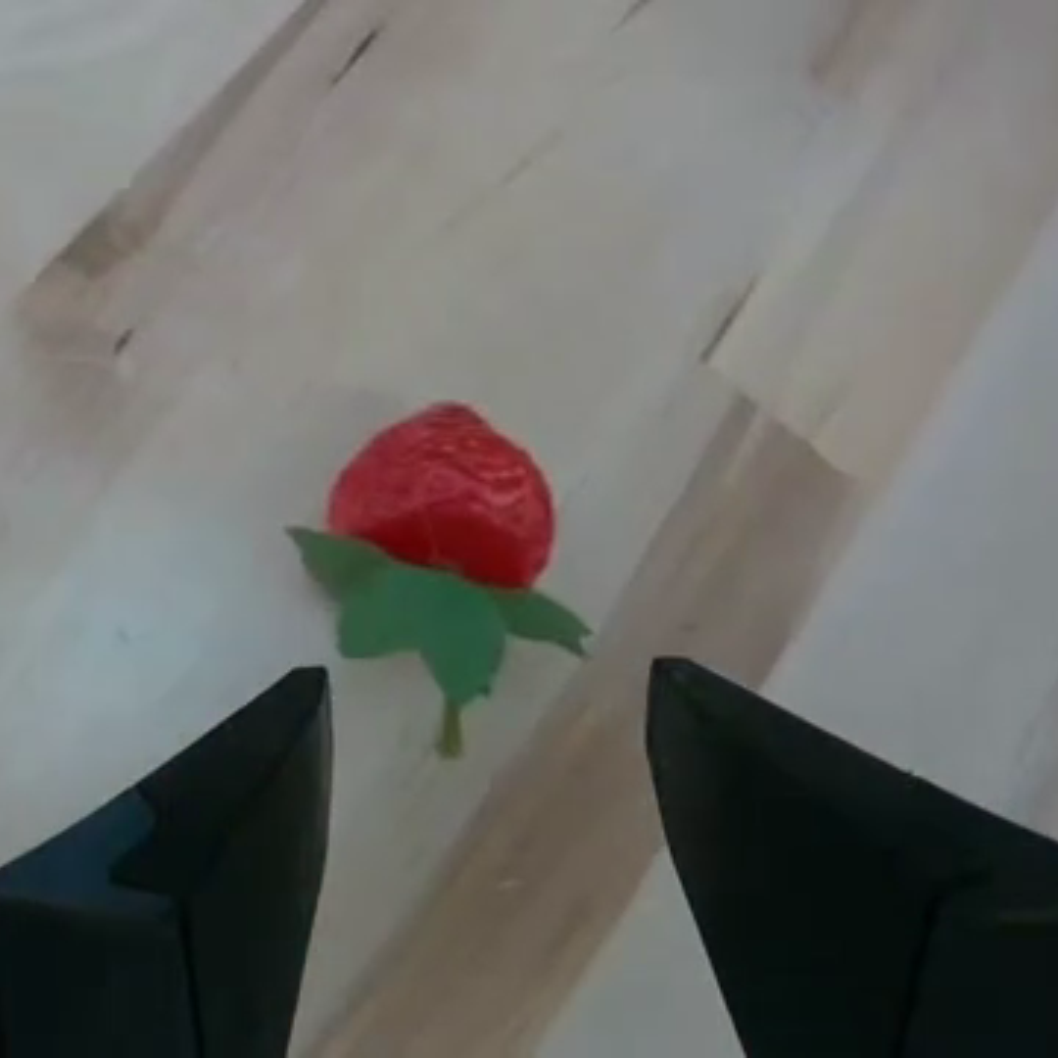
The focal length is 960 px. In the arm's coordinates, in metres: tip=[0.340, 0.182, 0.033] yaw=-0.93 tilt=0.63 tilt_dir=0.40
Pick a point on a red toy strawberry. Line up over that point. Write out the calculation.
Red toy strawberry: at (448, 498)
Where the gripper would land: (420, 728)
Error right in the picture: about -0.001 m
Error up in the picture: about 0.028 m
Picture right, in the arm's axes = (cos(yaw), sin(yaw)) = (cos(-0.93), sin(-0.93)) = (0.598, -0.802)
Picture up, in the arm's axes = (-sin(yaw), cos(yaw)) = (0.802, 0.598)
Move = error right * picture right + error up * picture up = -0.001 * (0.598, -0.802) + 0.028 * (0.802, 0.598) = (0.022, 0.018) m
Goal = tip + move = (0.340, 0.182) + (0.022, 0.018) = (0.362, 0.200) m
Distance to move = sqrt(0.022^2 + 0.018^2) = 0.028 m
Lined up already (within 0.02 m)? 0.028 >= 0.02, so no
